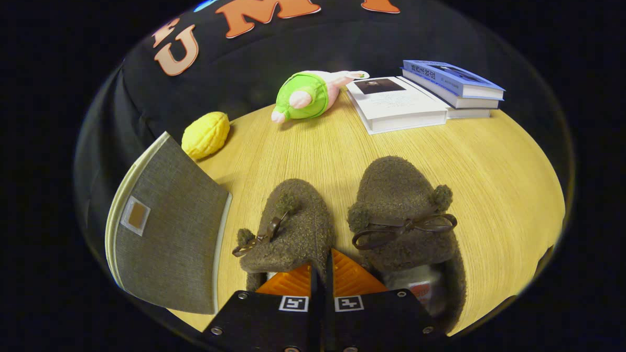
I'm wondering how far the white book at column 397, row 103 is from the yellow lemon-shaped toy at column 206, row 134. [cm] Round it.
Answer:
Approximately 46 centimetres.
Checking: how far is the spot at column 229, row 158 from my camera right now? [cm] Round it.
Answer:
Approximately 40 centimetres.
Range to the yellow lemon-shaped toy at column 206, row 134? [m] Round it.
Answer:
Approximately 0.39 metres.
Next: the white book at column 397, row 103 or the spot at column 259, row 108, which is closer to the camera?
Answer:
The white book at column 397, row 103.
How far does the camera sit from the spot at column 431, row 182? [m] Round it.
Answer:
Approximately 0.19 metres.
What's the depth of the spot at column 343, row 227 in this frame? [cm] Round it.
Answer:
Approximately 19 centimetres.
